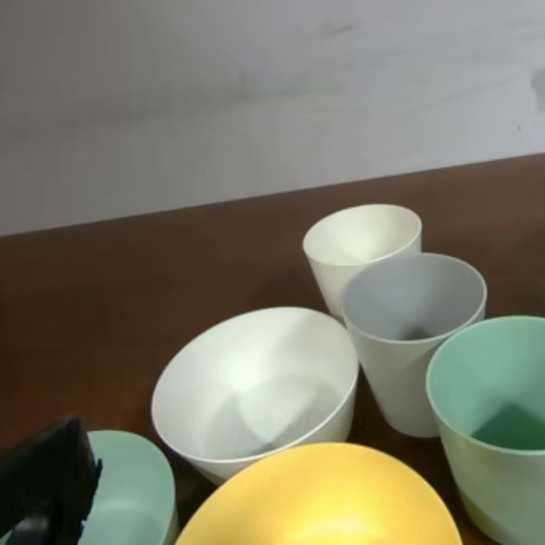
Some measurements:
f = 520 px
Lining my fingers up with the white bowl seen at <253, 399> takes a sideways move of 63 millimetres left.
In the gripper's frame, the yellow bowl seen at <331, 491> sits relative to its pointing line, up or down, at 134 millimetres down.
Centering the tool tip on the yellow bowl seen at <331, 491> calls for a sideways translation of 8 millimetres left.
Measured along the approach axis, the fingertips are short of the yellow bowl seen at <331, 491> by 100 millimetres.
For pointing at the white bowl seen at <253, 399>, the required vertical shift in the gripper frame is down.
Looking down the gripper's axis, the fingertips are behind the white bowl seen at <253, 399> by 197 millimetres.
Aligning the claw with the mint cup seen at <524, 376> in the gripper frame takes 86 millimetres right and 92 millimetres down.
